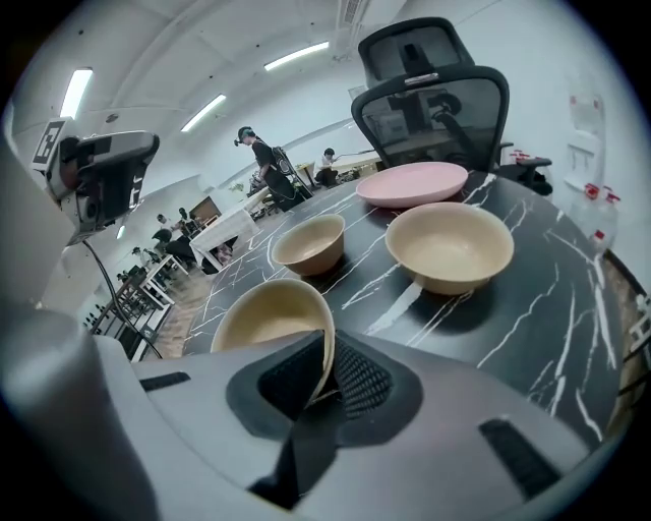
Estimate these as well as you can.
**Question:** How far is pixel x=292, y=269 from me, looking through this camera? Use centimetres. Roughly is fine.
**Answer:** 19cm

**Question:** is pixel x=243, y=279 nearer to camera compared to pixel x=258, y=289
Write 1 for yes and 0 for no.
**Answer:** 0

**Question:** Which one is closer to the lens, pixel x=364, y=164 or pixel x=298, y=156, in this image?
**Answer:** pixel x=364, y=164

